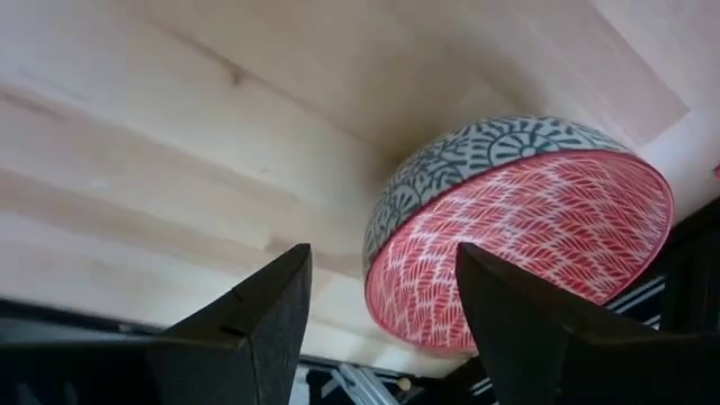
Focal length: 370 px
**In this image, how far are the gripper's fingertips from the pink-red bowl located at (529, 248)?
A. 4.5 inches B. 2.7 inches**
A. 4.5 inches

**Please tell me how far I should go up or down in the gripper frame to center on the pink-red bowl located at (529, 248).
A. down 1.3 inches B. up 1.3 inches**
A. down 1.3 inches

